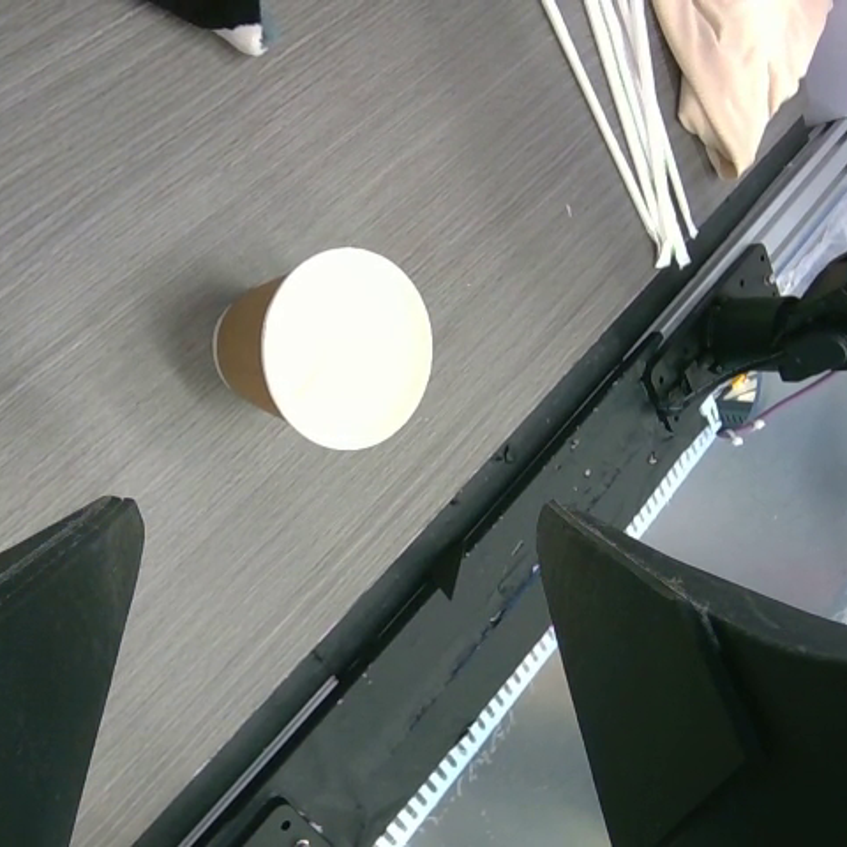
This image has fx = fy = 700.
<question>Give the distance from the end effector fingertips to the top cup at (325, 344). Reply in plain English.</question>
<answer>Straight-line range from the fingertips to the top cup at (325, 344): 15.8 cm.</answer>
